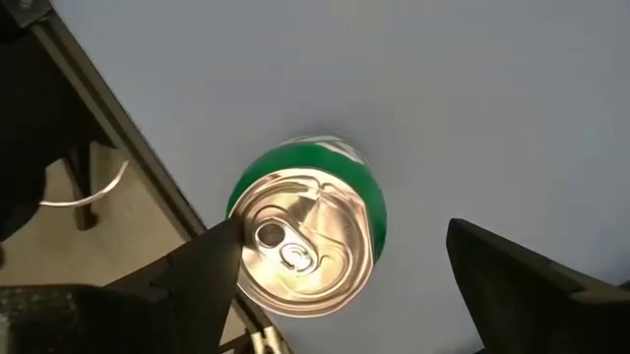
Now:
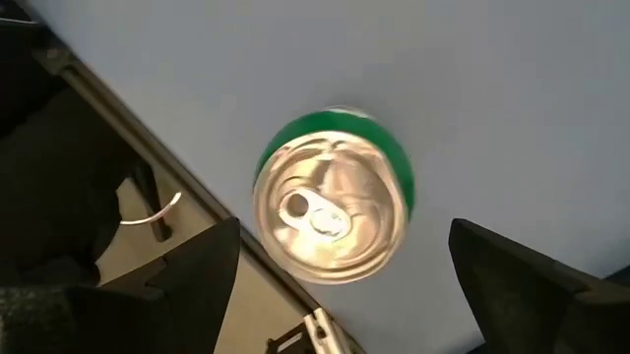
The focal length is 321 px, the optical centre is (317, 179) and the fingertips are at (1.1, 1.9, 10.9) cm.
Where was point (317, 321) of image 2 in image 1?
[266, 340]
